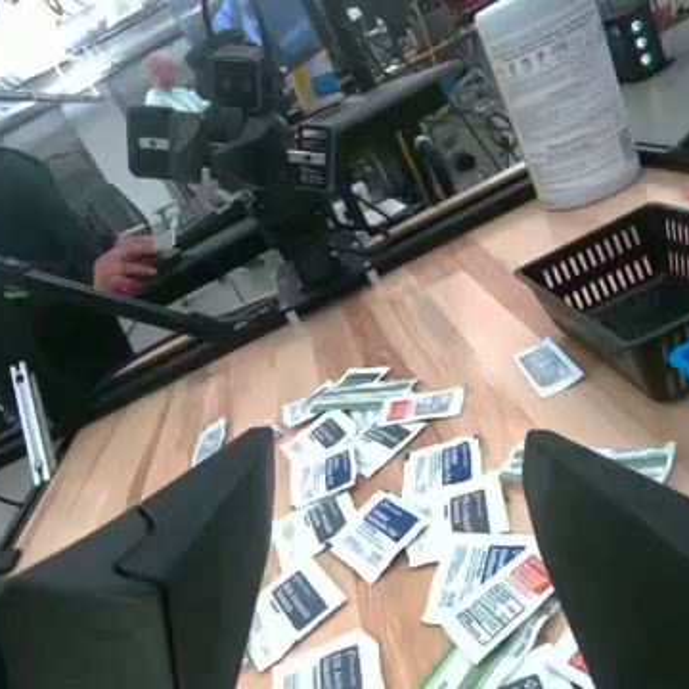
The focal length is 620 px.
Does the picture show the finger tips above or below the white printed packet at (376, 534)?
The finger tips appear above the white printed packet at (376, 534) in the picture.
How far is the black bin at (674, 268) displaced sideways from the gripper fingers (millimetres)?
The left/right displacement of the black bin at (674, 268) relative to the tool tip is 219mm to the right.
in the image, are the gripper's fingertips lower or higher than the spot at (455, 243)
In the image, the gripper's fingertips appear lower than the spot at (455, 243).
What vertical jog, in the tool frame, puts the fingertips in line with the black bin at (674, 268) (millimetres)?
In the gripper frame, the vertical correction needed to align with the black bin at (674, 268) is 44mm down.
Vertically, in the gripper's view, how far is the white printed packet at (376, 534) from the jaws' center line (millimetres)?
To line the gripper up with the white printed packet at (376, 534) in its own frame, it must move 163mm down.
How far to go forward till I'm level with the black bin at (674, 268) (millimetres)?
Counting only the direction the gripper points, the black bin at (674, 268) is ahead of the jaw tips by 321mm.
